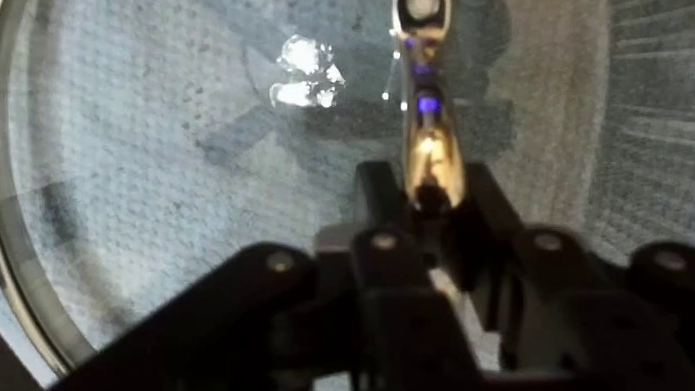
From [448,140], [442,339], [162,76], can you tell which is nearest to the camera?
[442,339]

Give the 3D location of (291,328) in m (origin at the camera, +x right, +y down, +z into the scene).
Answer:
(-0.009, 0.021, 0.119)

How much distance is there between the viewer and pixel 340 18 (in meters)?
0.23

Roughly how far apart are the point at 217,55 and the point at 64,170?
6.4 centimetres

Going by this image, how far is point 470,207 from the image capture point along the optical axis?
0.511 feet

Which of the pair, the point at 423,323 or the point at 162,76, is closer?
the point at 423,323

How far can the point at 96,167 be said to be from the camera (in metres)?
0.24

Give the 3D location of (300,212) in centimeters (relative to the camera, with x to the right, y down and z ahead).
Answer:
(-1.6, 0.6, 25.1)

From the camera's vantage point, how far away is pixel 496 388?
9.4 cm

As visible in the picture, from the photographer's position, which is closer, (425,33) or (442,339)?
(442,339)

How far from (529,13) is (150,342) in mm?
169

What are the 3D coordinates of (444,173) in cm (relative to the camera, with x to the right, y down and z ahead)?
(2.1, -0.5, 16.0)

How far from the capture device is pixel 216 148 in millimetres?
242

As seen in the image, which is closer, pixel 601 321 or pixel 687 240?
pixel 601 321

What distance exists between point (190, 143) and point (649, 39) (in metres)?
0.15

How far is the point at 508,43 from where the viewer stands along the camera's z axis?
9.07 inches

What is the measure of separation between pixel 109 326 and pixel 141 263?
2.4 centimetres

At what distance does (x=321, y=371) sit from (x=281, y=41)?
129mm

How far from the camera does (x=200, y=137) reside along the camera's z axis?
0.789ft

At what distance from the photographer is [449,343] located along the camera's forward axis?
0.316 ft

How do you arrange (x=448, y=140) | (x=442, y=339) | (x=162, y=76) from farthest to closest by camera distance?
(x=162, y=76) > (x=448, y=140) > (x=442, y=339)

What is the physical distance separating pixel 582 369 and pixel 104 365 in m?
0.06

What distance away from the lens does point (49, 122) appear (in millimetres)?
229
